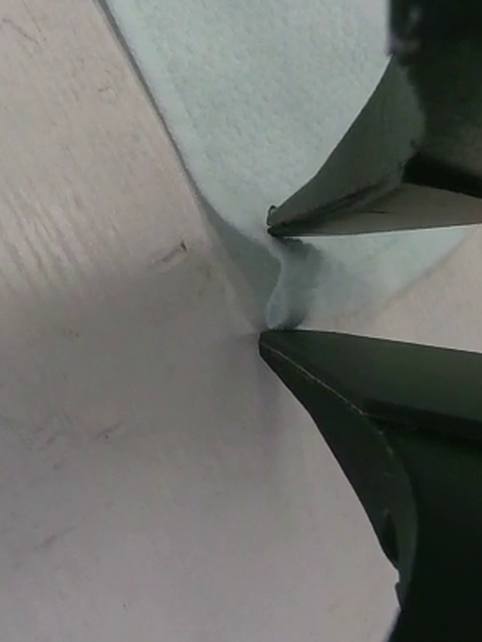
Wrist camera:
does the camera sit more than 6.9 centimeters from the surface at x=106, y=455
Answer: yes
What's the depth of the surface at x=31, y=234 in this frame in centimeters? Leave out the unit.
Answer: 11.9
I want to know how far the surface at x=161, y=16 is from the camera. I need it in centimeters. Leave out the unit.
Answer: 14.7
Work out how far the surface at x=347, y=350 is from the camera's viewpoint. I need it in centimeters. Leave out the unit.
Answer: 11.3
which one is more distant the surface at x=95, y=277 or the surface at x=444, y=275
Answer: surface at x=444, y=275
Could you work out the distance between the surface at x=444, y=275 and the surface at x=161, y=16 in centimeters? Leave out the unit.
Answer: 12.1
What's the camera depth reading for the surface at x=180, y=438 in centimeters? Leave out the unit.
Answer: 13.4
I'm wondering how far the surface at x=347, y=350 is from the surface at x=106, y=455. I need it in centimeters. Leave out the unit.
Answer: 5.2
